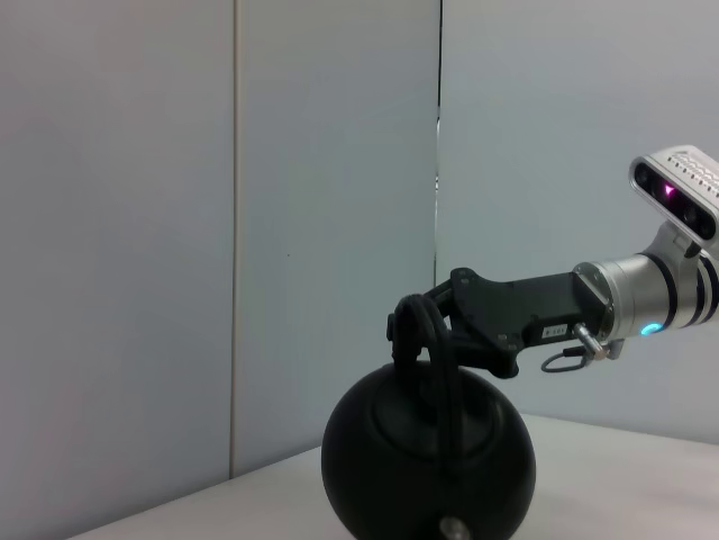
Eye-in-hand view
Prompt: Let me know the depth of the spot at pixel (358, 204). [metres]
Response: ~0.801m

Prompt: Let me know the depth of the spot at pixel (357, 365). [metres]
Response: ~0.813m

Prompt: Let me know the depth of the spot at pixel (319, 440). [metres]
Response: ~0.759m

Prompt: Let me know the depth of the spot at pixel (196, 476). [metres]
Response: ~0.614m

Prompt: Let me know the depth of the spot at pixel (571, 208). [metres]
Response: ~0.865m

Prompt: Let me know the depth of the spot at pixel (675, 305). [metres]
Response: ~0.491m

